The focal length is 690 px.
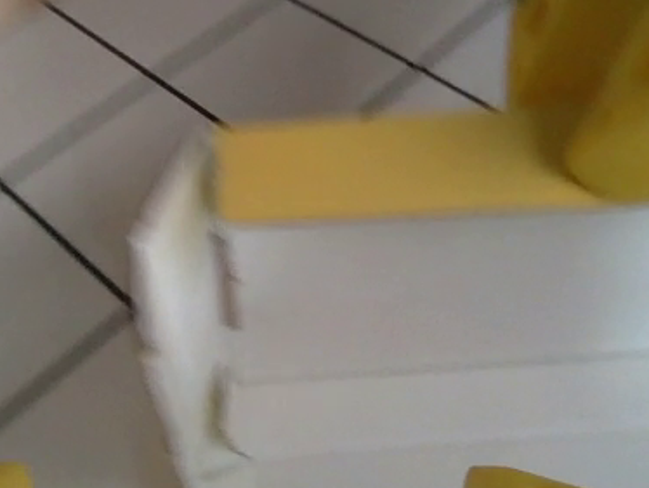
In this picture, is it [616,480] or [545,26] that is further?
[616,480]

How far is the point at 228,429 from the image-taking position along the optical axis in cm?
25.5

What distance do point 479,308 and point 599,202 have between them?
77 mm

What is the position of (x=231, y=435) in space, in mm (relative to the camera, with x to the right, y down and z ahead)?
(-35, 71, 254)

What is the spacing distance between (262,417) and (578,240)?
0.420 ft

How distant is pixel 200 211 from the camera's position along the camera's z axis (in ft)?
0.59

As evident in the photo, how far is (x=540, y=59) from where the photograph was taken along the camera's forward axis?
0.18 metres

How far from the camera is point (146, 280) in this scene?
154 mm

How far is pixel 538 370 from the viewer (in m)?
0.28

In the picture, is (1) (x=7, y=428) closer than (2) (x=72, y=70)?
Yes

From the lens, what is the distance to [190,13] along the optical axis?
1.293ft

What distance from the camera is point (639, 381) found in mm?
278

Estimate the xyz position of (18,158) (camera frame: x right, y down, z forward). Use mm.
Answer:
(-152, -42, 325)

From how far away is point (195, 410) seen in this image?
0.22 metres

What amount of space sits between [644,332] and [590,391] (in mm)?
29

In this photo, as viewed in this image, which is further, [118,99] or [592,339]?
[118,99]

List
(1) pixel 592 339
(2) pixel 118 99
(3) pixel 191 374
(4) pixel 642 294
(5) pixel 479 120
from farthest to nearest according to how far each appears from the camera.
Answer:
(2) pixel 118 99, (1) pixel 592 339, (4) pixel 642 294, (3) pixel 191 374, (5) pixel 479 120

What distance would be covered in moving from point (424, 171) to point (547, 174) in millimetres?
28

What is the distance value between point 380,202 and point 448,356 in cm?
12.2

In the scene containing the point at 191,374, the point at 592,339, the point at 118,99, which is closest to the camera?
the point at 191,374

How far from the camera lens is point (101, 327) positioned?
27.5cm

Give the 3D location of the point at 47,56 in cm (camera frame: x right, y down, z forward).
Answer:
(-15.5, -10.5, 36.8)

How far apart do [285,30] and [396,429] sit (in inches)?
9.24
